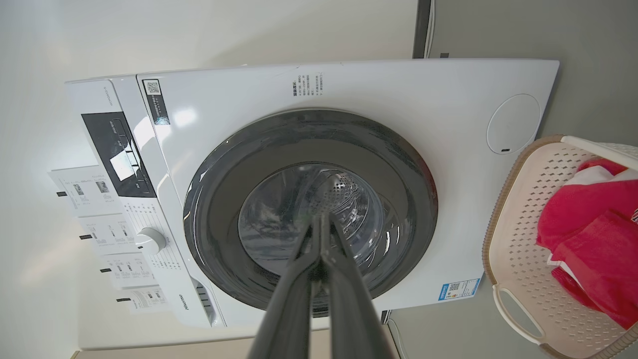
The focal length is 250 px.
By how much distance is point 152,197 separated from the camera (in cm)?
51.5

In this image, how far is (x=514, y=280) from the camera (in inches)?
17.87

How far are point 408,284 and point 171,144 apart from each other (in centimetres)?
61.4

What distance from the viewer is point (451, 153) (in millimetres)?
474

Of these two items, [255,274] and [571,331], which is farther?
[255,274]

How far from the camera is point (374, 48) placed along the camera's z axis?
35.43 inches

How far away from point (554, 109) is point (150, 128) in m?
0.776

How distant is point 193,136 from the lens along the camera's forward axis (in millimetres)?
445

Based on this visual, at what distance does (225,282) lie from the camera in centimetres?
56.0

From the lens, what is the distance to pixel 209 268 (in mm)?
539

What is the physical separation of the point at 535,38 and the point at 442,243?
47.8 centimetres

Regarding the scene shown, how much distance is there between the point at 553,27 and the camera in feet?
1.476

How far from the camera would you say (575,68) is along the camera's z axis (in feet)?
1.364

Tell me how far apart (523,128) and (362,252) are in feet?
1.342

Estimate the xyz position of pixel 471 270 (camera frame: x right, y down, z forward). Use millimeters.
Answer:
(384, 180, 612)

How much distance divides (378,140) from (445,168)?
171 mm

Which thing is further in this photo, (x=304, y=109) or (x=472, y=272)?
(x=472, y=272)

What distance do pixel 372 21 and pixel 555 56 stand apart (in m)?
0.607

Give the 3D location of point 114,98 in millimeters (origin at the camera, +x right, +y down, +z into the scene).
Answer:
(-368, -181, 428)

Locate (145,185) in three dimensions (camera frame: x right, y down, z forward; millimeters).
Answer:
(-361, -30, 502)
